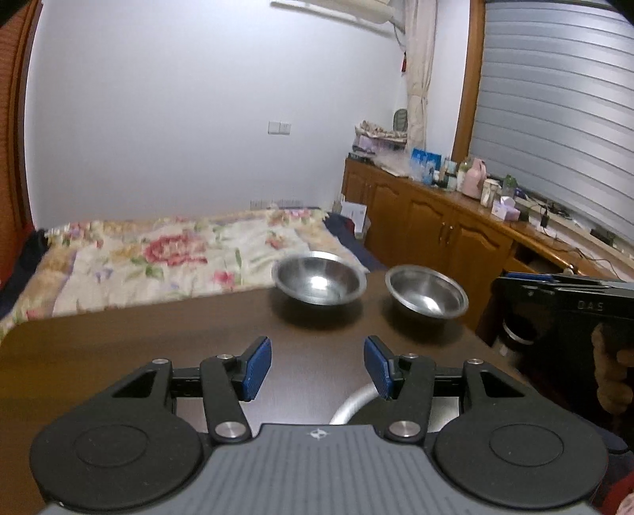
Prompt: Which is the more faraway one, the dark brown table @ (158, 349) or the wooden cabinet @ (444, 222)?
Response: I think the wooden cabinet.

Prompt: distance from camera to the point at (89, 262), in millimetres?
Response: Looks like 861 mm.

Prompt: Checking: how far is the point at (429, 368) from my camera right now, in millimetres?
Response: It's roughly 91 mm from the lens.

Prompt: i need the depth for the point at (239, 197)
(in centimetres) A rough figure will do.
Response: 208 cm, roughly.

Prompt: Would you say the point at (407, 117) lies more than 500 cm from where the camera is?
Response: No

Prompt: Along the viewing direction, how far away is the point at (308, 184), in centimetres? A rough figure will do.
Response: 226 cm, roughly.

